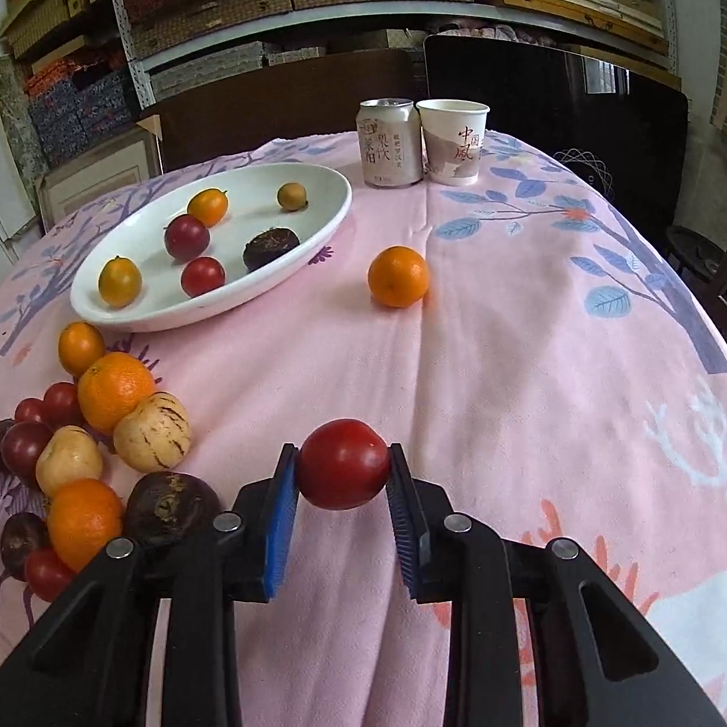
The paper cup: which way does the white plate at (234, 234) have to move to get there, right or left? Answer: right
Is the red tomato at (342, 467) less broad than 5.1 centimetres? (yes/no) Answer: yes
In the camera's frame, what displacement brings the paper cup at (453, 125) to where the red tomato at (342, 467) is? Give left/right, up/down and forward/back. A rough figure will do. Answer: 10 centimetres to the left, then 25 centimetres down, then 17 centimetres back
